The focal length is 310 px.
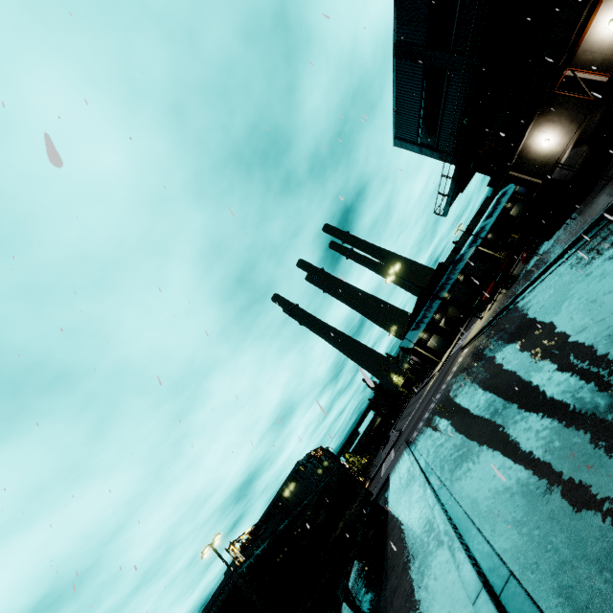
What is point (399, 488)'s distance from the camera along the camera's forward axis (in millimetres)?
16906

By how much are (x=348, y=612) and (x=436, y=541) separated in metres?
10.4

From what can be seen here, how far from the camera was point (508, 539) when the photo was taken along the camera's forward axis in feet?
17.4

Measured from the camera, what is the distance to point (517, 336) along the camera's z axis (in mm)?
13273

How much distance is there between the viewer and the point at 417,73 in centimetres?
2253

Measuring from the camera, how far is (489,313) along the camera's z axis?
26062 millimetres

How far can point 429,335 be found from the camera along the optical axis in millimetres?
63000

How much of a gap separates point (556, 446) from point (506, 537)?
184 cm

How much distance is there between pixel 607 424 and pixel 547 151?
24.7 metres

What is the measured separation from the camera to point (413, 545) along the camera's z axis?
29.4ft

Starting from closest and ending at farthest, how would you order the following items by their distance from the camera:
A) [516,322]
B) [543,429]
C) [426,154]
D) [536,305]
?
[543,429], [536,305], [516,322], [426,154]

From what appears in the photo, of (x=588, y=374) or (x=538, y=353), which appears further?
(x=538, y=353)

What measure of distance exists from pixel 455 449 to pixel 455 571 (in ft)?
23.0

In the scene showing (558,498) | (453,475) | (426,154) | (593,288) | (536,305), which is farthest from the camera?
(426,154)

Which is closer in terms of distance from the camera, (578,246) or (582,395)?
(582,395)

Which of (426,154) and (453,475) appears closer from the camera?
(453,475)

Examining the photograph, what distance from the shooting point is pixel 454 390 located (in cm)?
2153

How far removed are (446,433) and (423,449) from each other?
14.5 feet

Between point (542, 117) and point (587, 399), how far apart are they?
74.6 ft

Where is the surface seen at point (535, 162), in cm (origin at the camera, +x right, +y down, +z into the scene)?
(1712, -1076, 2288)

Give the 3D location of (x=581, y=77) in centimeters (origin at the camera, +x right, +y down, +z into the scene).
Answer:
(1529, -1274, 1702)

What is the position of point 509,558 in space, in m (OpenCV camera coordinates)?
(3.28, 4.09, 4.96)

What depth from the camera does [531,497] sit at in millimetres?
5383
